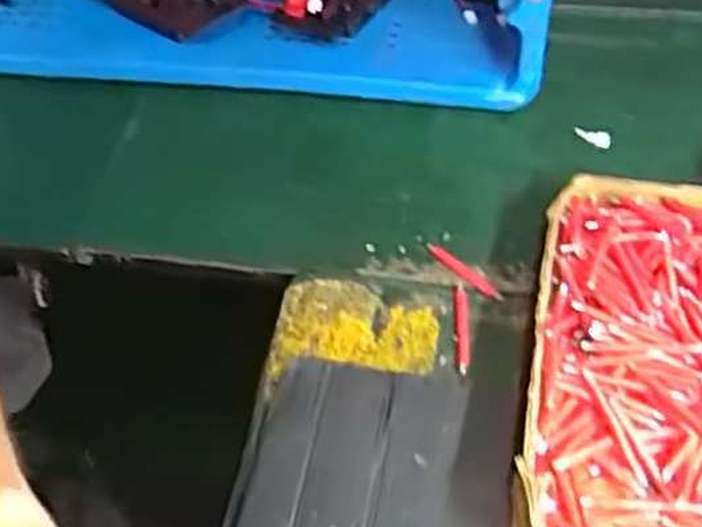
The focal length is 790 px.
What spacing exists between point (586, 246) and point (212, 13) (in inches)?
13.46

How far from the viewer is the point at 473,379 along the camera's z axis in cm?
43.2

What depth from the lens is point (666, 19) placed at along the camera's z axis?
0.610 m

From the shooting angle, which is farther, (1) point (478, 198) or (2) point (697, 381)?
(1) point (478, 198)

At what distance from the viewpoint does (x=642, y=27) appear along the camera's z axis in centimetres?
60.2

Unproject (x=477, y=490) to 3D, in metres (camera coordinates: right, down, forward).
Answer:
(0.064, 0.115, 0.394)

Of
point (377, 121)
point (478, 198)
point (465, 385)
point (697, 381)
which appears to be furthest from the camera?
point (377, 121)

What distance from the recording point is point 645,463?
37.3cm

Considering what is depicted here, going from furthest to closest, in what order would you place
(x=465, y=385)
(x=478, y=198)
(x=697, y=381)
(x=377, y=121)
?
(x=377, y=121)
(x=478, y=198)
(x=465, y=385)
(x=697, y=381)

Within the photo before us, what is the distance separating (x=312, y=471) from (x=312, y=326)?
0.289 feet

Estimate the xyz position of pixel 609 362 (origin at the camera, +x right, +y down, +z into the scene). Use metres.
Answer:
(0.132, 0.051, 0.397)

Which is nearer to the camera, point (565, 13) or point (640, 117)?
point (640, 117)

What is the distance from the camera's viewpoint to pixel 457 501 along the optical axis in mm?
394

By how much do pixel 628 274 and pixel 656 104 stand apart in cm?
17.9

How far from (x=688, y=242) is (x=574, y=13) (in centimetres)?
26.4

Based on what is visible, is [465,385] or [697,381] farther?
[465,385]

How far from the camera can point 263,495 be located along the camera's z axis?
0.406 meters

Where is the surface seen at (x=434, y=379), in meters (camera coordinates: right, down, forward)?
(0.047, 0.065, 0.438)

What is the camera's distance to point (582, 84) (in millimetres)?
568

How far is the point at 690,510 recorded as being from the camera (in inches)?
13.97

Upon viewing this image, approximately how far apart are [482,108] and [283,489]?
30.2 centimetres

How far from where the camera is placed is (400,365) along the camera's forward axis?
0.447 meters
